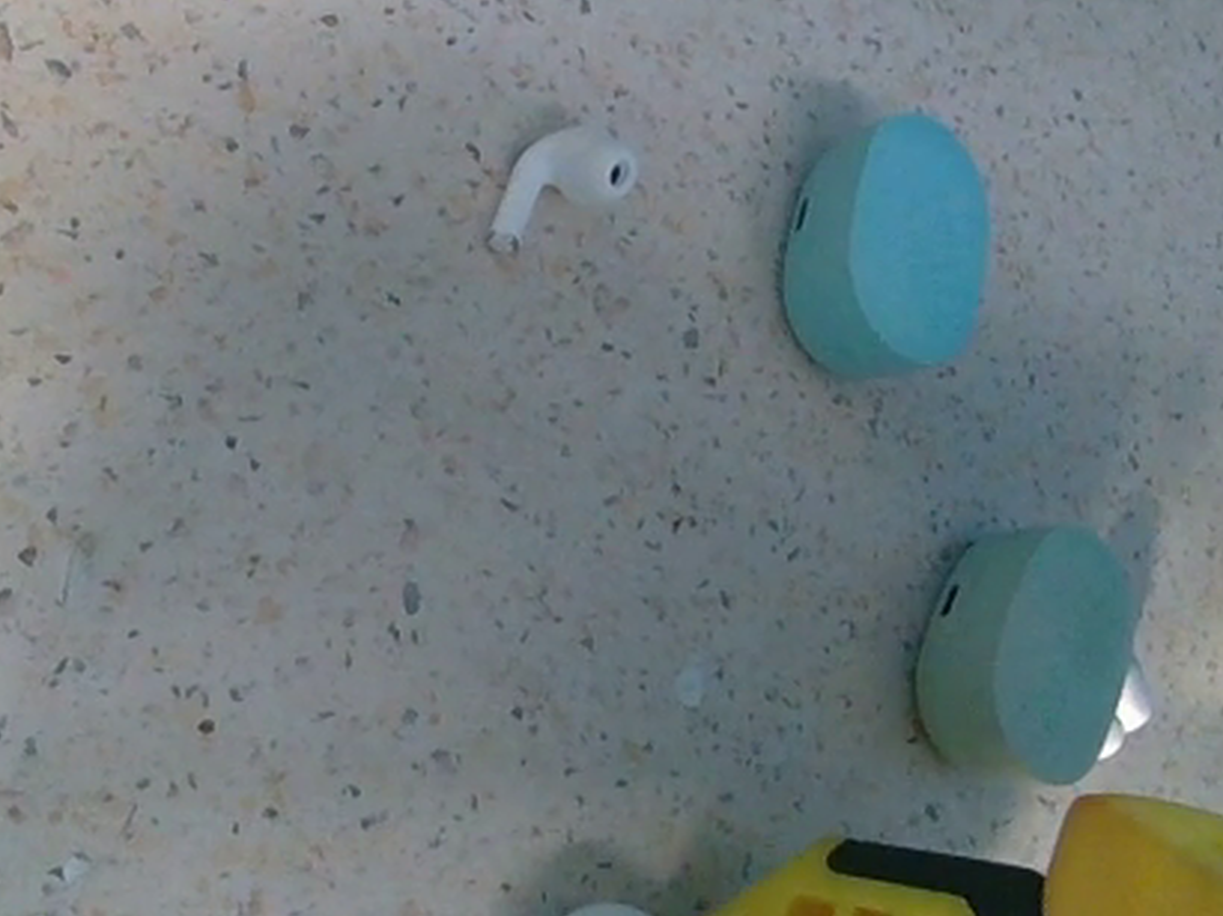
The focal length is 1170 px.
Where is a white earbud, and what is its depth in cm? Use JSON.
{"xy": [589, 165], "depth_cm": 21.6}
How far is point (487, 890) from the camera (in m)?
0.201
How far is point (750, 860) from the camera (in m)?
0.229
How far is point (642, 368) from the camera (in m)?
0.236
